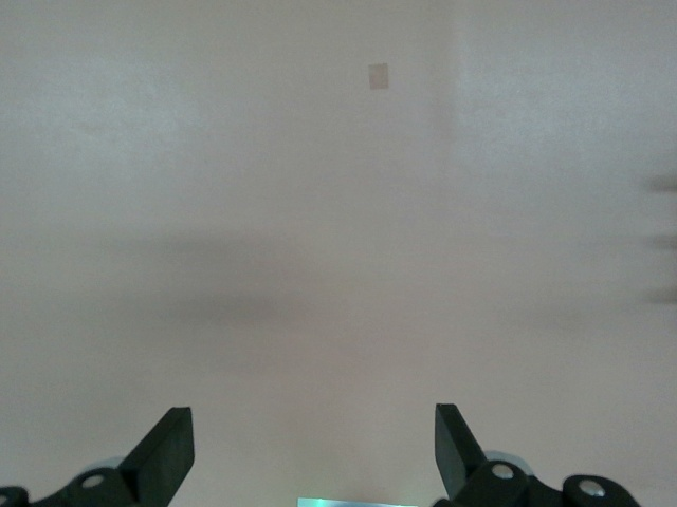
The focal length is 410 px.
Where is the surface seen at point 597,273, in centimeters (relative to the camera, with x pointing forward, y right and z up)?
(55.4, 34.8, -2.0)

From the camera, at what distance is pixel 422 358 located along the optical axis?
59.3 cm

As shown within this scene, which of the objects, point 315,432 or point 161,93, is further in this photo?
point 315,432

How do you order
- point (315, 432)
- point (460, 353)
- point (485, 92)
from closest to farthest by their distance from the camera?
point (485, 92) → point (460, 353) → point (315, 432)

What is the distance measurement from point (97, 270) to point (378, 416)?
0.47 m

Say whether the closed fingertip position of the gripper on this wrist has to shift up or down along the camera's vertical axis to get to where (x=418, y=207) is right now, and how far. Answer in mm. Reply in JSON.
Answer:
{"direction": "up", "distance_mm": 130}

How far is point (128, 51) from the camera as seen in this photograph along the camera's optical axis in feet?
1.72

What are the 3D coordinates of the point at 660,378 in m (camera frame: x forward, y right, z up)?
(0.581, 0.456, -0.173)

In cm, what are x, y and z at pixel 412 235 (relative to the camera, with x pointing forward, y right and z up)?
(55.6, 9.5, 3.1)

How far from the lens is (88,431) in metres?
0.65

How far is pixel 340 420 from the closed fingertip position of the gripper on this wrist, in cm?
49.4

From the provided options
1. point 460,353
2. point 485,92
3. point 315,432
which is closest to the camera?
point 485,92

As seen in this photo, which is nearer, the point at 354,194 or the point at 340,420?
the point at 354,194

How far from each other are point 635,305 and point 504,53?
1.260 feet

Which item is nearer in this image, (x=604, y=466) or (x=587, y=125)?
(x=587, y=125)

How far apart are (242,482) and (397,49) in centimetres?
67.8

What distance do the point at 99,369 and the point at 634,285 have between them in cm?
78.5

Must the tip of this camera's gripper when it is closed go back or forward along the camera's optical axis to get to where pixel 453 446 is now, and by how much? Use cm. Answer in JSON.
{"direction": "back", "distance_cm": 4.2}

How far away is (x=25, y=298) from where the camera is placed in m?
0.60

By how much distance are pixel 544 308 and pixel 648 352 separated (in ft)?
0.54

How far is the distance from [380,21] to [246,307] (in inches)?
16.42

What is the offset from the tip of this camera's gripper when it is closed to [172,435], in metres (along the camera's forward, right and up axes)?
(-0.032, -0.045, 0.004)

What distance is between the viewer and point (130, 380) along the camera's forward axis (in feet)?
2.05

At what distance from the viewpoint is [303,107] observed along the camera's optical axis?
52.8 centimetres

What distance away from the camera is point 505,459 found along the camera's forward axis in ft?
2.00

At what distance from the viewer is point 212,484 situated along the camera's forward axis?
25.92 inches

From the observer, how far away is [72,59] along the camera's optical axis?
0.53m
